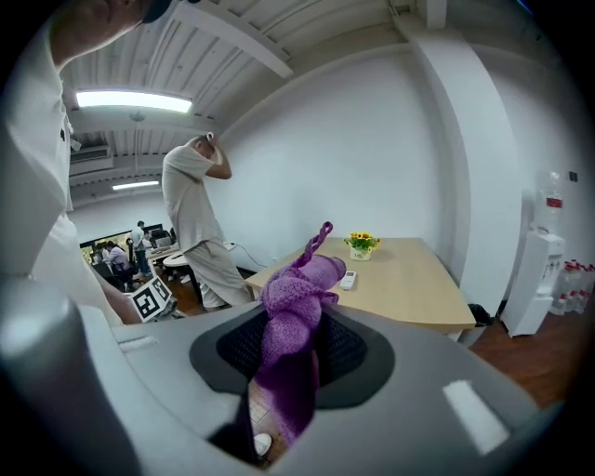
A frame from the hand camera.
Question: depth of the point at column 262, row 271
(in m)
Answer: 0.801 m

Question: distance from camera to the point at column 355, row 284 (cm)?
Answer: 55.3 cm

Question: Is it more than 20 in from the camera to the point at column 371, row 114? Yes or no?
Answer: yes

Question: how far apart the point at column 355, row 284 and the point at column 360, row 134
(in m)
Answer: 1.247 m

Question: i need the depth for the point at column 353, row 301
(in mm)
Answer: 448 mm

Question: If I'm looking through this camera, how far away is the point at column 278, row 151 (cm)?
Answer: 155.6 cm

